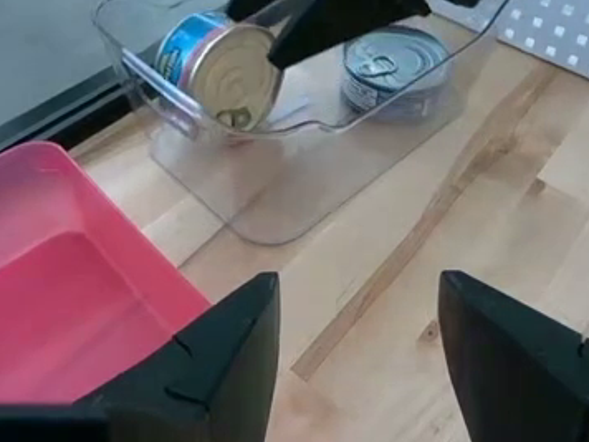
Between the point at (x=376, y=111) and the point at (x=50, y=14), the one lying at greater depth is the point at (x=50, y=14).
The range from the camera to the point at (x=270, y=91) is thirty-two centimetres.
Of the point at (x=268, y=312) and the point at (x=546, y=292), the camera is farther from the point at (x=546, y=292).
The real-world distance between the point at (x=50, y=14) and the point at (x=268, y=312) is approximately two hundred thirty-three centimetres.
